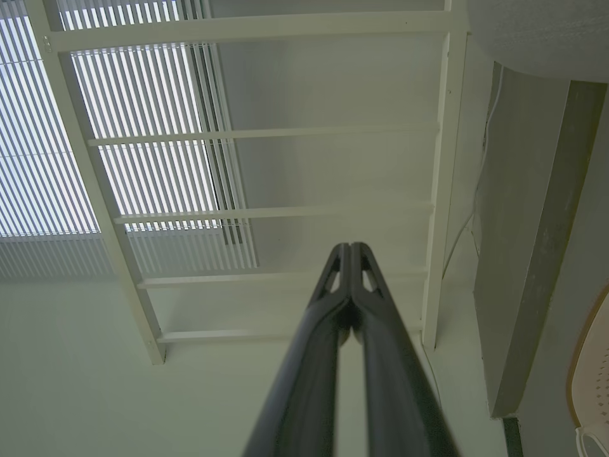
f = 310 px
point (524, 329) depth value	69.1 cm
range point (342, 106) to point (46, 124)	95.8 cm
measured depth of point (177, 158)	99.4 cm
